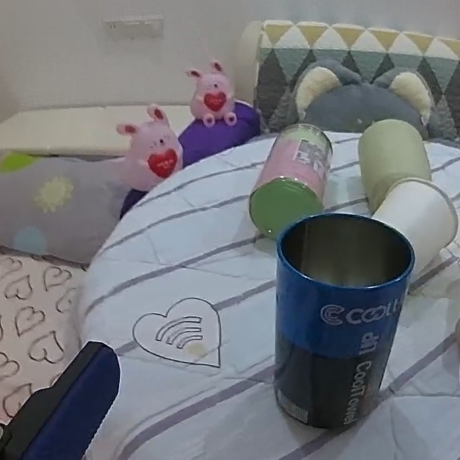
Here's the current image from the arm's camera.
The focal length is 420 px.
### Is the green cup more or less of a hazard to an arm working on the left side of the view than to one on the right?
less

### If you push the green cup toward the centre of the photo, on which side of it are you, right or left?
right

